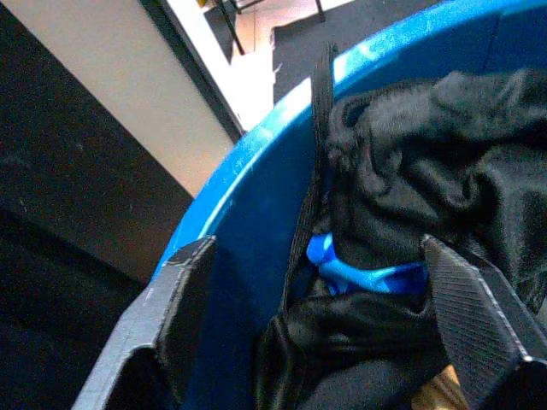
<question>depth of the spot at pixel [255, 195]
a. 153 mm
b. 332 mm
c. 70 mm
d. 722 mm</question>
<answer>a</answer>
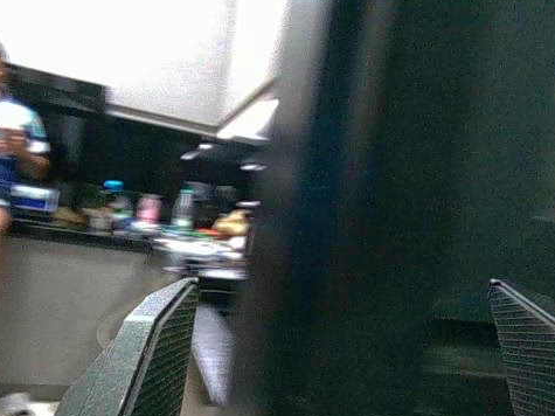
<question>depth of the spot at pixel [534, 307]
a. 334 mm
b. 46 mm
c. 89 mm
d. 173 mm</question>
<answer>c</answer>
